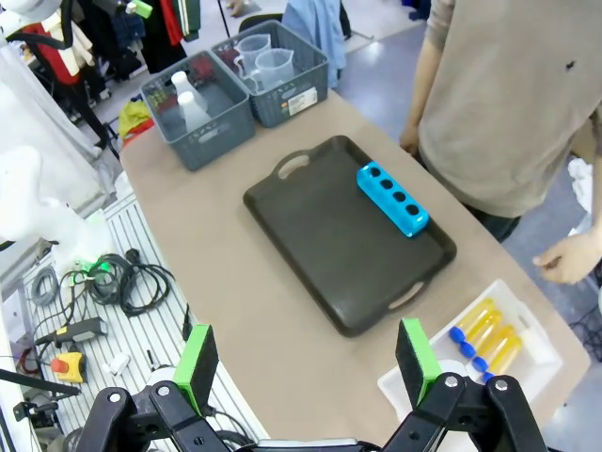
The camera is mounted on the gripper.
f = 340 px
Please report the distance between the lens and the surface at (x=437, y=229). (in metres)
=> 0.649 metres
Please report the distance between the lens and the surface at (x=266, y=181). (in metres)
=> 0.756 metres
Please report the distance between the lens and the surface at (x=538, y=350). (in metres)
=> 0.500 metres
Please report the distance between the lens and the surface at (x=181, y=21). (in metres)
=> 1.451 metres
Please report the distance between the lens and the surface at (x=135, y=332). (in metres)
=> 0.797 metres
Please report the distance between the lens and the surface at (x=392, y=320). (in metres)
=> 0.610 metres
